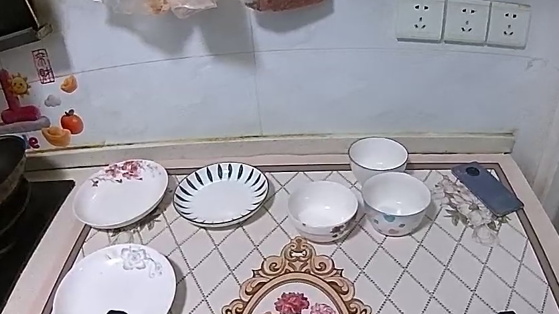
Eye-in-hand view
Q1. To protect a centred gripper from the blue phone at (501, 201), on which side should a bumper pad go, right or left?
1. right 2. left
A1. 1

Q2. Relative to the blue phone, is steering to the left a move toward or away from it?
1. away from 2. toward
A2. 1

